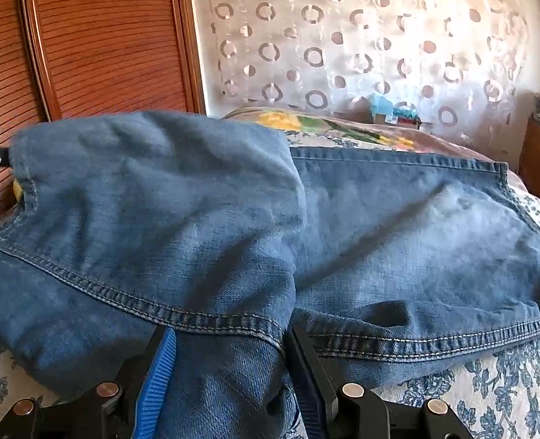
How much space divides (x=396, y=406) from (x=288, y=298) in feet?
0.22

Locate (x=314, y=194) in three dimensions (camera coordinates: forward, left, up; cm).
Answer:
(25.0, -3.8, 2.2)

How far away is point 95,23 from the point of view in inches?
26.18

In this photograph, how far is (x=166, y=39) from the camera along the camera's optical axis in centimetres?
99.3

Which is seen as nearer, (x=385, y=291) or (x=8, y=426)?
(x=8, y=426)

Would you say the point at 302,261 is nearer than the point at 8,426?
No

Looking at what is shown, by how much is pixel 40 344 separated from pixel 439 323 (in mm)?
200

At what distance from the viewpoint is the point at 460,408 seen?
0.11 metres

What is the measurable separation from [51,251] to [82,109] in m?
0.79

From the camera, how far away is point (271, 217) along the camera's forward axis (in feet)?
0.60

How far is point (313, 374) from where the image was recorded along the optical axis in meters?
0.08

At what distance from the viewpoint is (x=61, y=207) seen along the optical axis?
0.18m

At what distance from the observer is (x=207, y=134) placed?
0.788 feet

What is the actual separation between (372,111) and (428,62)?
1.812ft

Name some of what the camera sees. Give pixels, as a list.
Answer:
- floral bed (495,411)

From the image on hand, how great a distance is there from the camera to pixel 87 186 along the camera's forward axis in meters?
0.20

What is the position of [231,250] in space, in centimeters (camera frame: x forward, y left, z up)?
(14.9, 2.0, -1.6)

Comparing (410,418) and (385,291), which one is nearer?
(410,418)
